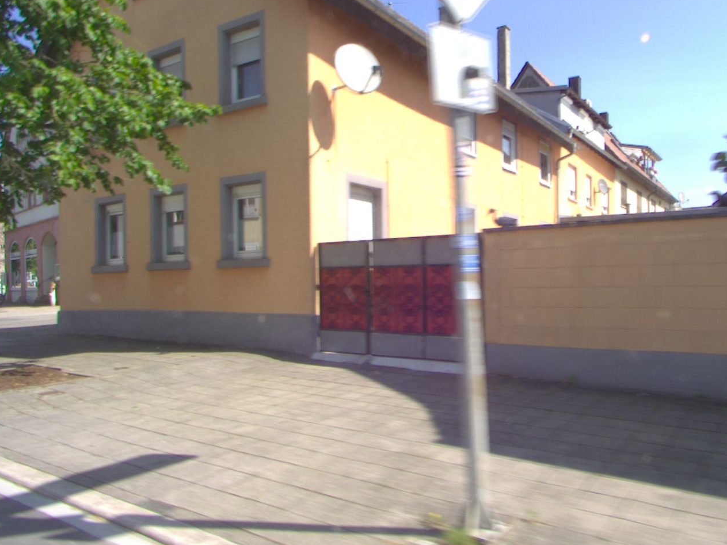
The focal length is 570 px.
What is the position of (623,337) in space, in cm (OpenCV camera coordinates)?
(313, 75, 647)

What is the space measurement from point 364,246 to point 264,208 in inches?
91.2

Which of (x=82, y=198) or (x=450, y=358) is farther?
(x=82, y=198)

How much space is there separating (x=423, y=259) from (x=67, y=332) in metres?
9.94

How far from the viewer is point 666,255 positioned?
617cm

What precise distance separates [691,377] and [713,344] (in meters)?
0.43

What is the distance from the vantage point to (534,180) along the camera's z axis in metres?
17.9

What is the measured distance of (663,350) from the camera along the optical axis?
6.19 meters

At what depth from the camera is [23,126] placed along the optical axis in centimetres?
820

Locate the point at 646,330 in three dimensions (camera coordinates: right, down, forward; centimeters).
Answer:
(334, 65, 630)

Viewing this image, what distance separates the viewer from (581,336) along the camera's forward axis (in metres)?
6.80

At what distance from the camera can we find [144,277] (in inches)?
506

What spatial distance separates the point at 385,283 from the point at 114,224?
8087mm

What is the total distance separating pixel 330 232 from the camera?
33.5 feet

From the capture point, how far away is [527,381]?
7091mm

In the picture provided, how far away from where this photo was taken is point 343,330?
31.1ft

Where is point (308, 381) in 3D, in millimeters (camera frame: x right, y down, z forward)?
(-712, 1395, 7680)

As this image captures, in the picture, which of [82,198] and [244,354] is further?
[82,198]

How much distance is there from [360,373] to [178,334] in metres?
5.47

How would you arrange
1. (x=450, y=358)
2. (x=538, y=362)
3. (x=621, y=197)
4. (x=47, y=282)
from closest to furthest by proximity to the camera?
(x=538, y=362) → (x=450, y=358) → (x=621, y=197) → (x=47, y=282)

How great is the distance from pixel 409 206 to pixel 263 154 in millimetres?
3260

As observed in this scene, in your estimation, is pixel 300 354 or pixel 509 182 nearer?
pixel 300 354

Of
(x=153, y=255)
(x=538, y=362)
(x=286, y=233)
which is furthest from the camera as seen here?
(x=153, y=255)
